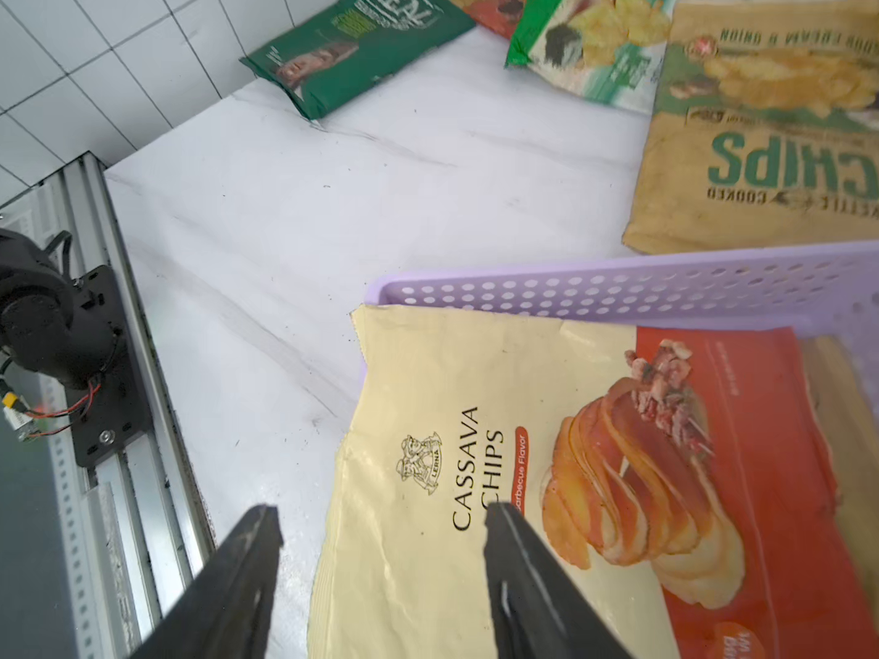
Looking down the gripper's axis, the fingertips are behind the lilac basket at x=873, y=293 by 17.3 cm.
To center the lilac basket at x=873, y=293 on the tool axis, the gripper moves 30.9 cm to the right and 3.1 cm down.
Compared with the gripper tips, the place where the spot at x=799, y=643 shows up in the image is lower.
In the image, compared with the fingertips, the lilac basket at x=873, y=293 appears higher.
